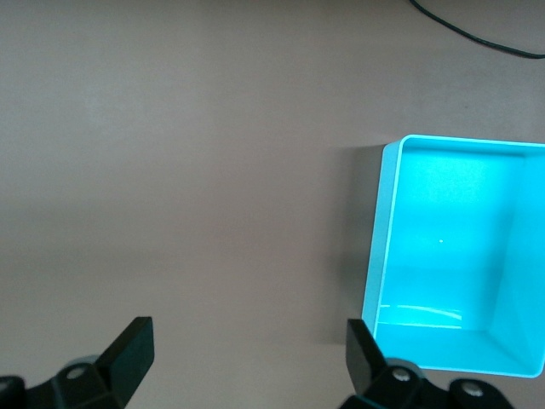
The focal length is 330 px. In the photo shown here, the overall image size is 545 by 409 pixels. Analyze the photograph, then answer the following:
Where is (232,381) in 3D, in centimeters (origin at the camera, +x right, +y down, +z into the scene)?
(-7.4, 31.0, 57.9)

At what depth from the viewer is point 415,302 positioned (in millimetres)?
547

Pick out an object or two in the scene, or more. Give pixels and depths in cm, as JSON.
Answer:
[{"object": "bin", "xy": [383, 256], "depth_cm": 44.7}]

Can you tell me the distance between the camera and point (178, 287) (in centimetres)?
55.3

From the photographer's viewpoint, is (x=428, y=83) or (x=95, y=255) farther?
(x=95, y=255)

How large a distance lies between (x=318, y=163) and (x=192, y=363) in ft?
1.34

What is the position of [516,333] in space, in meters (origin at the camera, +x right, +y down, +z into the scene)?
(0.368, 0.194, 0.497)

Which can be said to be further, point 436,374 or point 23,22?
point 436,374

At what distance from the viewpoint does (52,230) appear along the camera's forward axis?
54.2 centimetres

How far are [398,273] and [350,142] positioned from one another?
0.23 metres

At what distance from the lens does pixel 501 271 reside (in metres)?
0.54

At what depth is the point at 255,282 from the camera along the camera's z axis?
1.800ft

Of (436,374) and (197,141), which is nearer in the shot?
(197,141)

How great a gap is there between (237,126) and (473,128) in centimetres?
36.4

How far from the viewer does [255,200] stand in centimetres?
52.6

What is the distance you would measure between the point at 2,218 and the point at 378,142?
0.62 m

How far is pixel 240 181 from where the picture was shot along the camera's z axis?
52.2 cm

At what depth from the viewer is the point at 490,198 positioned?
517 millimetres
